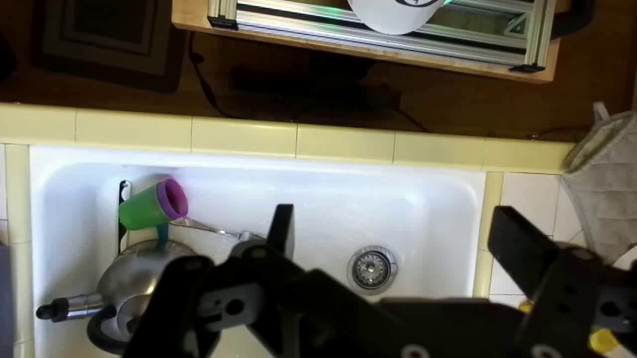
| nearer to lens (the green cup at (141,208) / the white sink at (433,218)) | The green cup. |
| the spot at (111,43) observed depth | 144.1 cm. |
| camera-nearest of the spot at (141,195) and the spot at (173,52) | The spot at (141,195). |
| the spot at (121,209) z-depth | 66.9 cm. |
